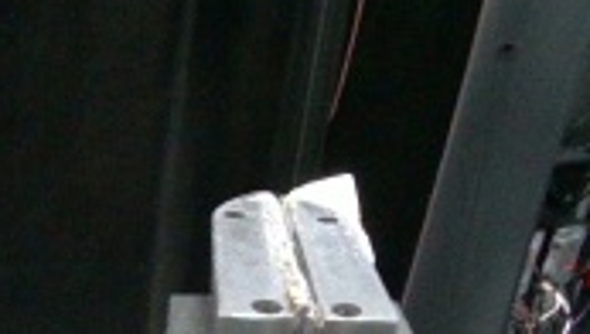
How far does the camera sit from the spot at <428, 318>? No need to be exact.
Approximately 1.7 m.
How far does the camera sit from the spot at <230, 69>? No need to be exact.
Approximately 1.5 m.
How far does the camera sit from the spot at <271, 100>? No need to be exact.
Approximately 1.6 m.
